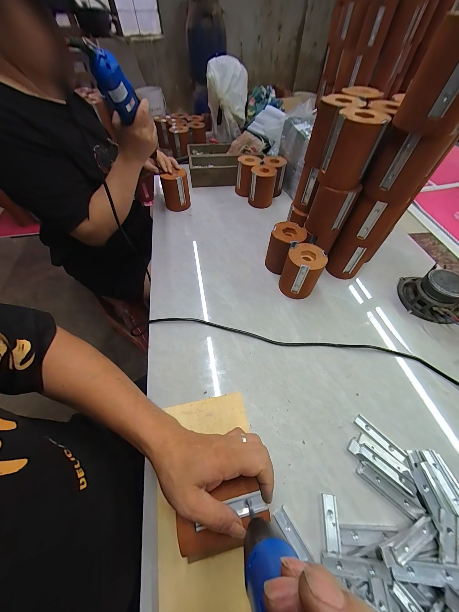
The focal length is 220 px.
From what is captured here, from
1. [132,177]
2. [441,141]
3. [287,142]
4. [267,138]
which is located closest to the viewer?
[441,141]

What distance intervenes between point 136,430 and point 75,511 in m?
0.16

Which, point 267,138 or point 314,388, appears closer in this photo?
point 314,388

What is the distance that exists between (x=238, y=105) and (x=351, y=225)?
683 mm

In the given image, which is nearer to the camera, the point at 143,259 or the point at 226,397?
the point at 226,397

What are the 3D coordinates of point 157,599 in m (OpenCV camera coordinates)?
(-0.083, 0.341, 0.252)

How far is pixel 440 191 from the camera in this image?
770 mm

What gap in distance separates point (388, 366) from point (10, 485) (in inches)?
23.55

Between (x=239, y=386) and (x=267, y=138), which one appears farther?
(x=267, y=138)

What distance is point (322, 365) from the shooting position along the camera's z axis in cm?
41.6

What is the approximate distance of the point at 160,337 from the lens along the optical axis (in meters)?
0.44

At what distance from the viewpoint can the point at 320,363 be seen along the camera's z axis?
16.44 inches

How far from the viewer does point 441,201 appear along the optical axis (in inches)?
29.17

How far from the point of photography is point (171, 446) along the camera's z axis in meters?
0.24

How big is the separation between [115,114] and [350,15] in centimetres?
91.0

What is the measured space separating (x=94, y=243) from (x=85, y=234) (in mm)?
32

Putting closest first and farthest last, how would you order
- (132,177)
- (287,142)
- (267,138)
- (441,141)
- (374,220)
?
(441,141), (374,220), (132,177), (287,142), (267,138)

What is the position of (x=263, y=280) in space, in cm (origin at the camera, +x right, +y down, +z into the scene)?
(8.4, -6.2, 53.3)

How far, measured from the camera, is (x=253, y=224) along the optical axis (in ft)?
2.17

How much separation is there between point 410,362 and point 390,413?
119 millimetres

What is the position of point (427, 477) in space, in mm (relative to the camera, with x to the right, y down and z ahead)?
(283, 245, 309)

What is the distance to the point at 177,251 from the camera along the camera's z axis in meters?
0.61

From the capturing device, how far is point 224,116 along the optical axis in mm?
809
